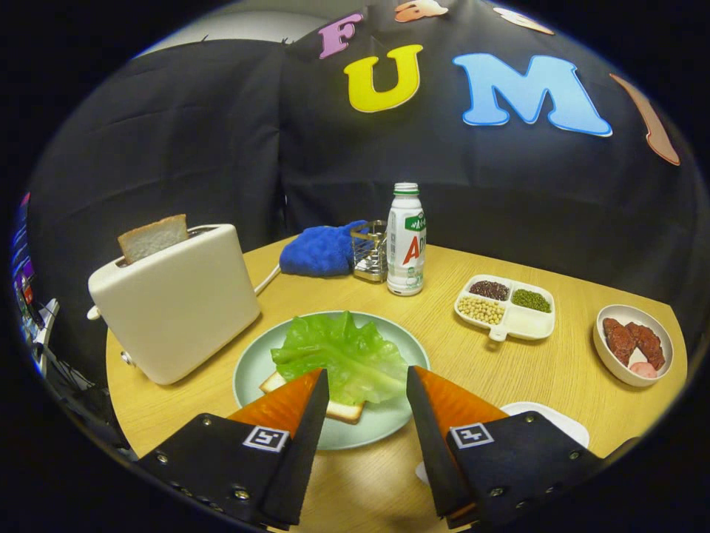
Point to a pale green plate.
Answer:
[399,418]

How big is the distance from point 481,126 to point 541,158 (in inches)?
6.36

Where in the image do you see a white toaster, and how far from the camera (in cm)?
(177, 307), 22.0 cm

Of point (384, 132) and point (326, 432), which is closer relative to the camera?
point (326, 432)

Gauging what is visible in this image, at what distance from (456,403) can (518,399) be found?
169mm

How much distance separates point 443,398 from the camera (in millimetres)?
95

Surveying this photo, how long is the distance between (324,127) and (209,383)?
36.63 inches

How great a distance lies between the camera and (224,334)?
285 millimetres

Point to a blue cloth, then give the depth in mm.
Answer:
[322, 251], 498 mm

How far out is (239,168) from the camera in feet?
3.015

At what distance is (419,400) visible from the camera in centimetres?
10.3

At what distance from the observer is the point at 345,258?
0.481 metres

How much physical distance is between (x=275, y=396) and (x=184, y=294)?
0.205 metres

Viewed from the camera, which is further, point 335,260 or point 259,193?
point 259,193

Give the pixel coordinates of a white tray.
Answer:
(571, 428)

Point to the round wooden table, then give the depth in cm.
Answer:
[555,370], 19.0 cm

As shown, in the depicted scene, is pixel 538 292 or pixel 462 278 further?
pixel 462 278

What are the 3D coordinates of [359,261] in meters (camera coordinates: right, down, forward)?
(0.009, -0.011, 0.478)

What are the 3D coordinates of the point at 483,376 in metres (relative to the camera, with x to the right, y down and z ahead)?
(0.142, 0.141, 0.217)

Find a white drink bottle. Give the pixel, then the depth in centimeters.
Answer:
[405, 240], 36.7 centimeters

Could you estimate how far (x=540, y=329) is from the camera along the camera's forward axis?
0.834 ft

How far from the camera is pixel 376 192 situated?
70.8cm

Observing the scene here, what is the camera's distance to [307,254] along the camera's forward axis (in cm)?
50.1
